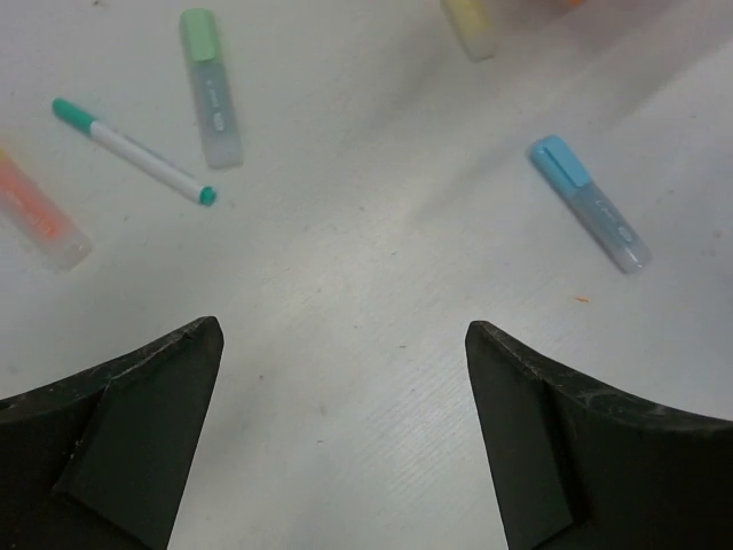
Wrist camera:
[request] How far in front of the end effector tip, along its axis, is the blue highlighter located at <551, 154>? Roughly is fine. Tell me briefly.
[reply] About 0.20 m, forward only.
[request] How far must the end effector move forward until its tips are level with the orange highlighter located at <29, 209>? Roughly is fine. Tell me briefly.
[reply] Roughly 0.12 m.
[request] Give the distance from the end effector fingertips to the yellow highlighter located at <472, 22>. Roughly is fine. Tell me briefly.
[reply] Roughly 0.31 m.
[request] How far is the green highlighter located at <199, 34> displaced sideways from the gripper fingers? Roughly is fine. Tell me briefly.
[reply] Should be 0.11 m left.
[request] Tell me the sideways offset of the orange highlighter located at <29, 209> relative to the end effector. Roughly is fine. Tell me briefly.
[reply] It's 0.20 m left.
[request] What is the depth value of the green highlighter located at <199, 34>? Roughly is fine. Tell me briefly.
[reply] Somewhere near 0.31 m.
[request] How far to the side of the end effector does the blue highlighter located at <551, 154> lie? Roughly is fine. Tell me briefly.
[reply] Roughly 0.14 m right for the blue highlighter located at <551, 154>.
